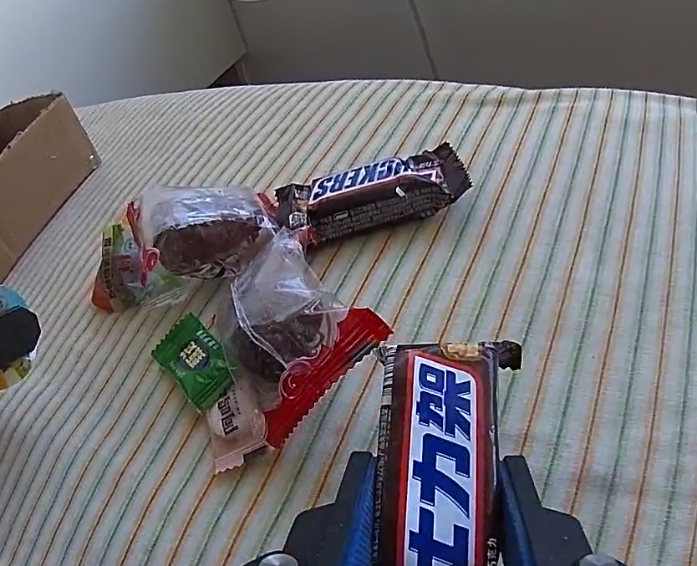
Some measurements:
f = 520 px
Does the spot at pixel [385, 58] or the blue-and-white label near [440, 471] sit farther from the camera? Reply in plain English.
The spot at pixel [385, 58] is more distant.
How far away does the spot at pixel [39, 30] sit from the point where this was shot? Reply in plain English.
About 44.2 centimeters from the camera.
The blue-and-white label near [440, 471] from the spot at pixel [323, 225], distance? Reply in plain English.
It comes to 12.8 centimeters.
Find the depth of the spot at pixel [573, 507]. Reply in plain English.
Depth: 12.2 centimeters.
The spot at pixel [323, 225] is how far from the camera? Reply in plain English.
Estimated at 20.9 centimeters.
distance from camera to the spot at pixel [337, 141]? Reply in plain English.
That's 26.7 centimeters.
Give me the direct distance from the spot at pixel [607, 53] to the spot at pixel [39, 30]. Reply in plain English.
That's roughly 64.1 centimeters.
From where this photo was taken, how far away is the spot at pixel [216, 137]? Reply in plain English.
30.7 centimeters or so.
